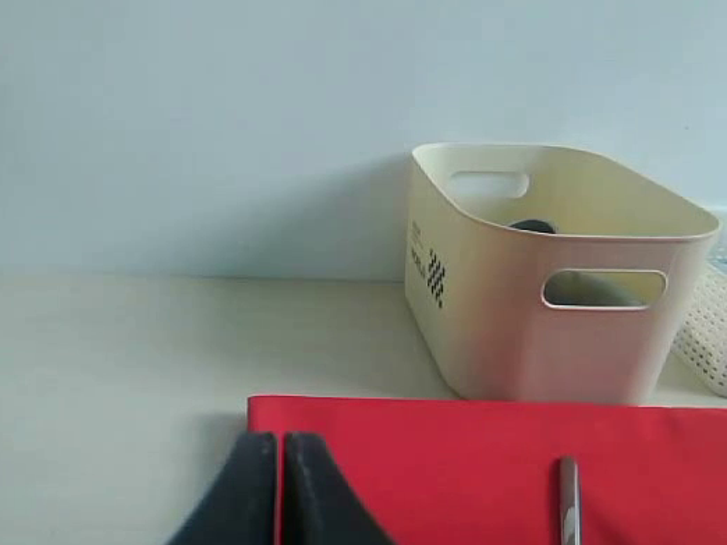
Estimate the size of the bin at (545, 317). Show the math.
Physical size ≈ 23.9 cm
Edges: (406, 268), (695, 278)
Size in pixels = √((695 - 406)² + (278 - 268)²) = 289 px
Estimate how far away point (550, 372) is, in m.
0.492
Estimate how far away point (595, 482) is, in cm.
42.3
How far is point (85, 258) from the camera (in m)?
0.699
